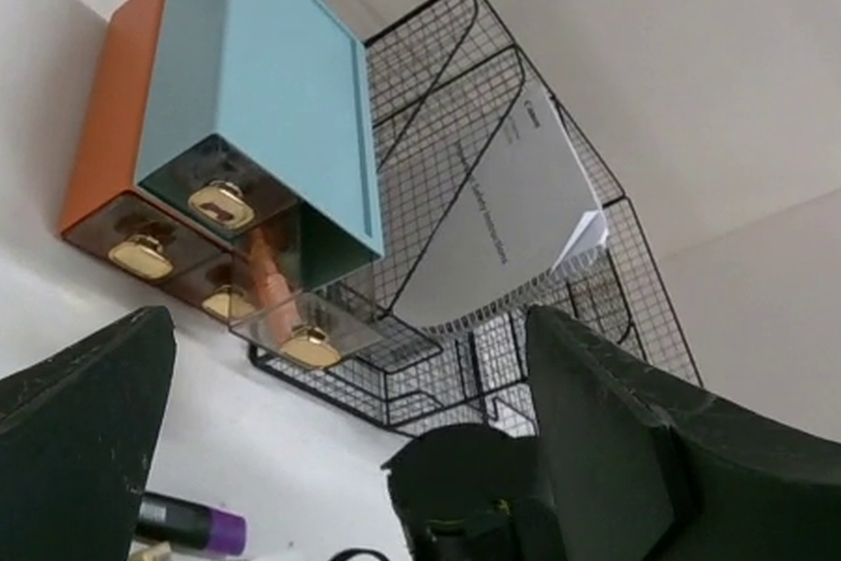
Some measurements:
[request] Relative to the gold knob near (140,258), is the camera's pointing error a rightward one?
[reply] Yes.
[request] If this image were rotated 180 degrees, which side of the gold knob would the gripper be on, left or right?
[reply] Left.
